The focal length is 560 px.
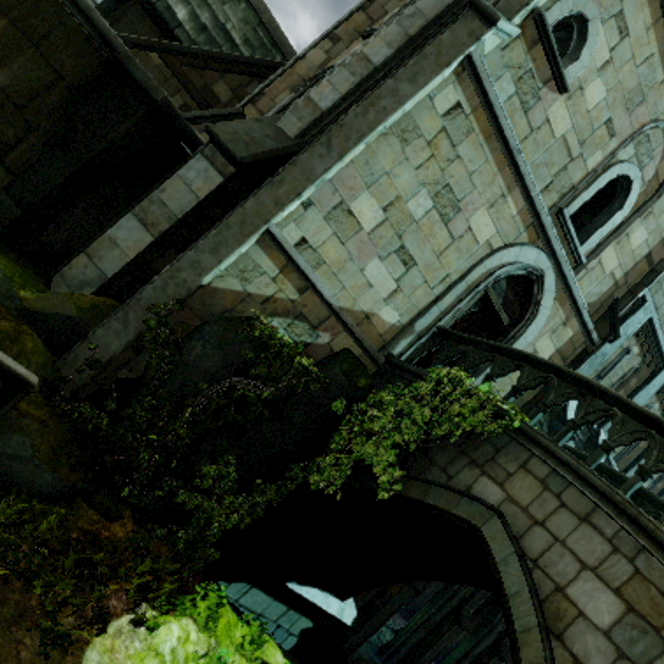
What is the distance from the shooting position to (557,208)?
12.1 meters

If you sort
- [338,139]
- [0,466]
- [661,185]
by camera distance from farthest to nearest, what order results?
1. [661,185]
2. [338,139]
3. [0,466]

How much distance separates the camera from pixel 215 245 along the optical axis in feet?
31.8

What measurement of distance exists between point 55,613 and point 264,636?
500 cm

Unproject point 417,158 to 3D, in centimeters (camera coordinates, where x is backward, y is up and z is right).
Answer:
(-1040, 300, 160)

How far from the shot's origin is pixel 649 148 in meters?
12.5

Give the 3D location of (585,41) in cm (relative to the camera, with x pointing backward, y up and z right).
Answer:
(-1104, 550, 494)

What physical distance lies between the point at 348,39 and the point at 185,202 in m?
7.11

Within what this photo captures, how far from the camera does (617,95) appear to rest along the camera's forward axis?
11.7 meters

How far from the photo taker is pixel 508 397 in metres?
8.91

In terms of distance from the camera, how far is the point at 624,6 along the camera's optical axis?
1110cm

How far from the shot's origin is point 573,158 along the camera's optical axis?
464 inches

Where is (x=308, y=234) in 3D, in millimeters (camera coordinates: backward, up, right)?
(-10152, 1597, -312)

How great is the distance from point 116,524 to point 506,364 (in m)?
6.79

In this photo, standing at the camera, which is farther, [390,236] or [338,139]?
[390,236]

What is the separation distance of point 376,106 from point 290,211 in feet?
7.32

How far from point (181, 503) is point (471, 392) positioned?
5061 millimetres

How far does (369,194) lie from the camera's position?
33.8 feet

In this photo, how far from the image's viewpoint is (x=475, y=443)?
842 cm

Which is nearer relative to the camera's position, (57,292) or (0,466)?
(0,466)

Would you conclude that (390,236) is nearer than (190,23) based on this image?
Yes

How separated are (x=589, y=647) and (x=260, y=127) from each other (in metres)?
10.3

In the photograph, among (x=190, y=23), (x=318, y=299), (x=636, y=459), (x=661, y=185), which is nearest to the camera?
(x=318, y=299)
